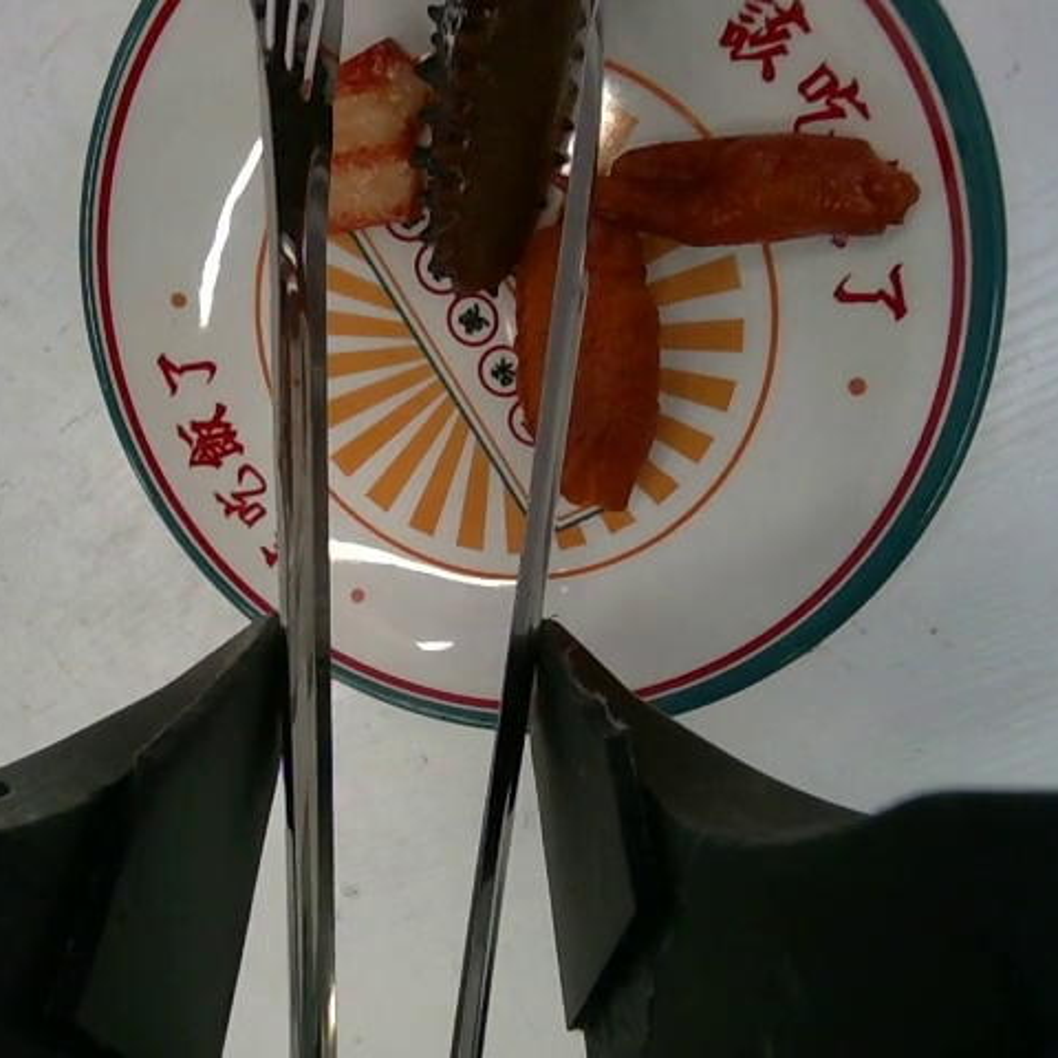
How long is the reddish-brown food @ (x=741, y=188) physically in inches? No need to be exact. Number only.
2
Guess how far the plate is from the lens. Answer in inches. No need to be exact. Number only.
7
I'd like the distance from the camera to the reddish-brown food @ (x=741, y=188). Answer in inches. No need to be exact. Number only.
6
